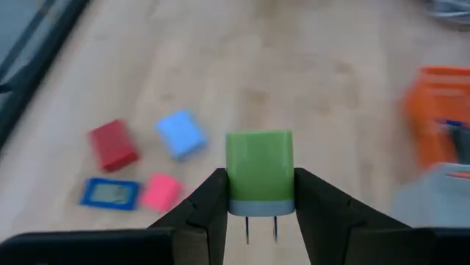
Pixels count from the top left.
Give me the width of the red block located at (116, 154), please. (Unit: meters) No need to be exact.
The red block located at (116, 154): about 0.05 m.

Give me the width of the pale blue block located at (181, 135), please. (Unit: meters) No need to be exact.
The pale blue block located at (181, 135): about 0.05 m.

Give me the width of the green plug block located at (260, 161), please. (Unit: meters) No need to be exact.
The green plug block located at (260, 161): about 0.03 m.

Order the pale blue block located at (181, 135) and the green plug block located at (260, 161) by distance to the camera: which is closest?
That would be the green plug block.

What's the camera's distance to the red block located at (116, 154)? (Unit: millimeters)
Somewhere near 293 mm.

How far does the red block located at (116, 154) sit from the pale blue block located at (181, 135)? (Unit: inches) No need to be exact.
I get 3 in.

